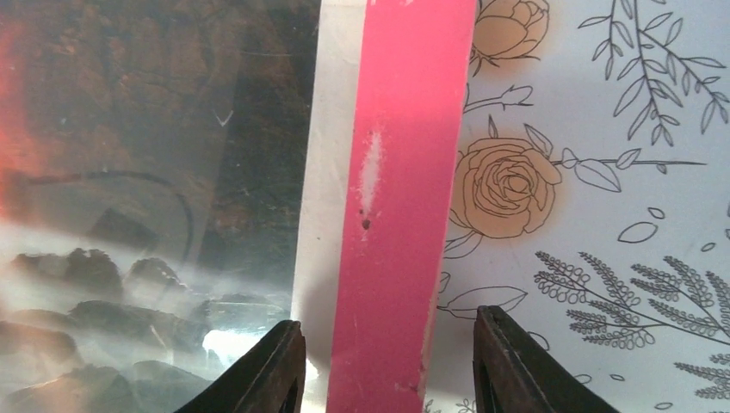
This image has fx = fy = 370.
nearer to lens (the surface at 449,195 / the surface at 189,353): the surface at 449,195
nearer to lens (the surface at 306,375 / the surface at 384,136): the surface at 384,136
the surface at 106,64 z distance from camera: 110 mm
depth of the surface at 571,215: 92 mm
camera range to the surface at 304,157: 100 mm
